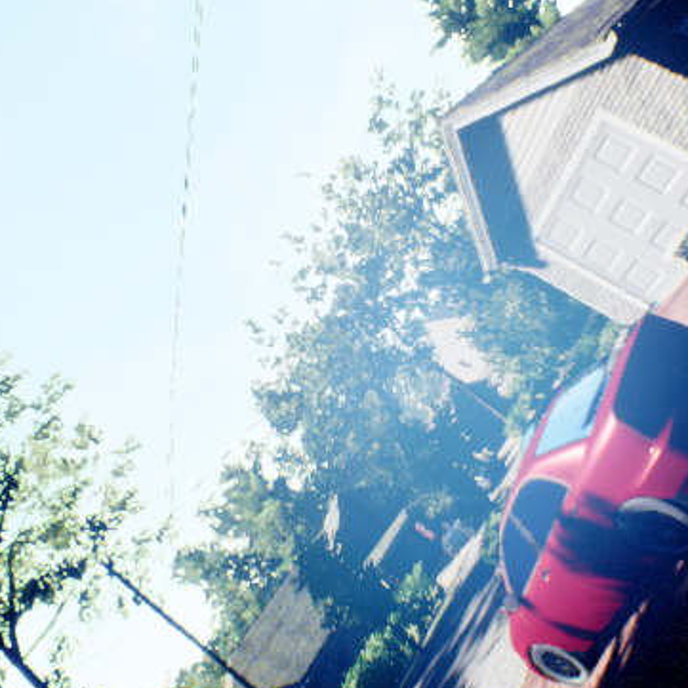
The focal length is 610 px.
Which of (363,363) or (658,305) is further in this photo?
(363,363)

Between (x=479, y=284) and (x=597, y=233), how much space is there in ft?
33.8

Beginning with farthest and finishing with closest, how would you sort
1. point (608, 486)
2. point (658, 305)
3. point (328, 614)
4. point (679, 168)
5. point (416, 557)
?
1. point (416, 557)
2. point (328, 614)
3. point (658, 305)
4. point (679, 168)
5. point (608, 486)

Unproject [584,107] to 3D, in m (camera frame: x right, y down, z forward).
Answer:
(4.60, -4.52, 11.13)

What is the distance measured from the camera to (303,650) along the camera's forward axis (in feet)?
119

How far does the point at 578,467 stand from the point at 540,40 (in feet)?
45.1

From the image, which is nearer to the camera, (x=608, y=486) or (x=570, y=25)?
(x=608, y=486)

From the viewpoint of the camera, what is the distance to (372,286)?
36.5 metres

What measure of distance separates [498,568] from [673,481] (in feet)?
26.4

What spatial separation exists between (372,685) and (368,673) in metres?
0.45

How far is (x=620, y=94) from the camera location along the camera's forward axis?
10.6 metres

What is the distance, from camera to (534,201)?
12952 mm

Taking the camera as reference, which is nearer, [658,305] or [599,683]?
[599,683]

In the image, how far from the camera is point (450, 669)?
18.6 m

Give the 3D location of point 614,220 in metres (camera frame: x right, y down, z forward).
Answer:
(5.64, -2.59, 12.25)

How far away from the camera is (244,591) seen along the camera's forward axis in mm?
79673

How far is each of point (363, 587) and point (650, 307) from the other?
16045mm

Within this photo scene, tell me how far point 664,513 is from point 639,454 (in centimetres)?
61

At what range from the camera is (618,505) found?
531 centimetres

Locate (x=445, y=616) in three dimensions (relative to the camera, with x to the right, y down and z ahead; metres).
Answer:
(4.09, 10.68, 24.81)

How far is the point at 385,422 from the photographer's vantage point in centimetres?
1769

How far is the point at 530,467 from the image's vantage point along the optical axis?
6.05 metres

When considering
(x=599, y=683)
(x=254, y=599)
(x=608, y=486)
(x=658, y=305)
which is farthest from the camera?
(x=254, y=599)
